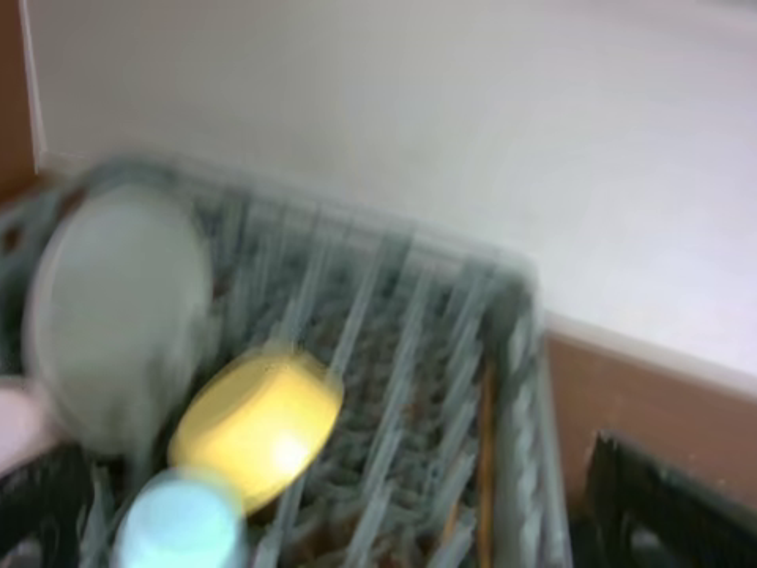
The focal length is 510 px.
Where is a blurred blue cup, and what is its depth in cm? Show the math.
Position in the image: (177, 521)
Opposite edges: (125, 518), (240, 518)
Apparent size = 240 - 125 = 115 px
Actual size ≈ 5.6 cm
Depth = focal length · actual size / apparent size = 510 · 5.6 / 115 = 24.8 cm
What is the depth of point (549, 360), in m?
0.584
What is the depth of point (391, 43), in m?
0.530
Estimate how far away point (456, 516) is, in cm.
39.3
